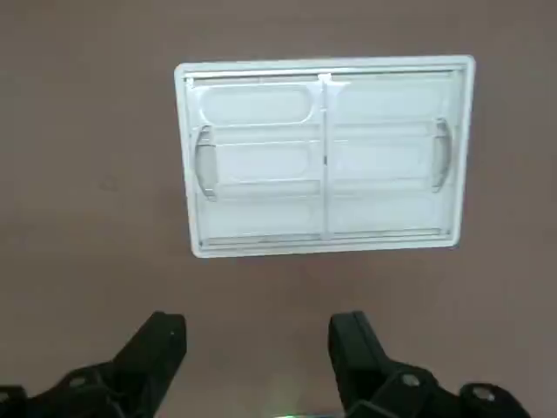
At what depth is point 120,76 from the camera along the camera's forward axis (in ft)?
1.63

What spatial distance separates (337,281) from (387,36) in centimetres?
39.3

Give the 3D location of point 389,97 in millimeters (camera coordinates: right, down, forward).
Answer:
(157, -167, 487)

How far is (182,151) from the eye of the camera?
484 millimetres

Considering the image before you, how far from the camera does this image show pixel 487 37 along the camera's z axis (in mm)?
496

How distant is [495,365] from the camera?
62.4 centimetres

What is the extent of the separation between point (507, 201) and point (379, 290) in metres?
0.26

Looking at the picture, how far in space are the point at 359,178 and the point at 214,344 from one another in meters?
0.38

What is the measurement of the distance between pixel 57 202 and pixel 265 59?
0.40 metres

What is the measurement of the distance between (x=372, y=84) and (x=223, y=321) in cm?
45.4

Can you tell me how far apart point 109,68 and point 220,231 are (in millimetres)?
291

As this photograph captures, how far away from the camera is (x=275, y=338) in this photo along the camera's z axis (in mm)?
598

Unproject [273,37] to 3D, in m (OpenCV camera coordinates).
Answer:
(-0.011, -0.258, 0.492)

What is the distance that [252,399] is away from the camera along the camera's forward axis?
24.68 inches

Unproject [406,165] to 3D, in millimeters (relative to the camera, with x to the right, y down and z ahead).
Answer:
(191, -72, 511)

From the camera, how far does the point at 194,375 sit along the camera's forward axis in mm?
613

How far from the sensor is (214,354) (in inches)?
23.76

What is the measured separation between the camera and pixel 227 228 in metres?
0.52
